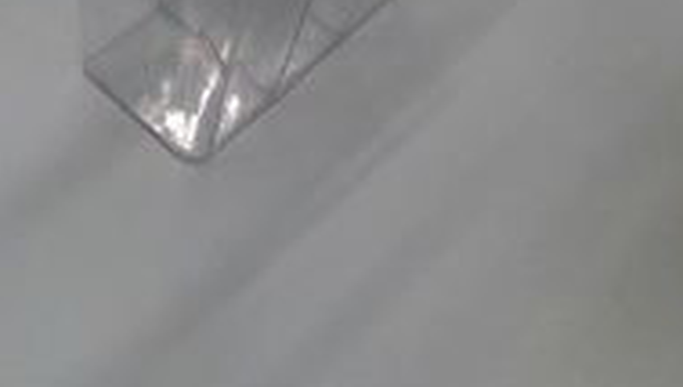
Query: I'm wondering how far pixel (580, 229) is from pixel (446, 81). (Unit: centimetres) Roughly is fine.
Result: 8
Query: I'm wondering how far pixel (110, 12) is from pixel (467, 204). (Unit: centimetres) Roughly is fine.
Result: 14
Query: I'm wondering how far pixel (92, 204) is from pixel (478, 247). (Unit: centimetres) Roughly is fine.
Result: 13
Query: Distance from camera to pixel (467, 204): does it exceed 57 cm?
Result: Nope
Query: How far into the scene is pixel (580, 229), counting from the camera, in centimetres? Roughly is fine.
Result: 30
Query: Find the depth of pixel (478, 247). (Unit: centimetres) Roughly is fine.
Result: 28
